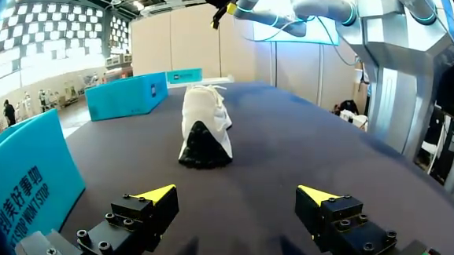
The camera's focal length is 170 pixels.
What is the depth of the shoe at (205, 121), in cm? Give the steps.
Physical size ≈ 12.8 cm
Opposite edges: (205, 86), (205, 168)
Size in the image = 168 - 86 = 82 px
Distance from the camera = focal length · physical size / size in the image = 170 · 12.8 / 82 = 26.5 cm
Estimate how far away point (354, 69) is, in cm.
235.9
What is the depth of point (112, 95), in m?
0.497
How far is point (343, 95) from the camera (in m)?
2.533
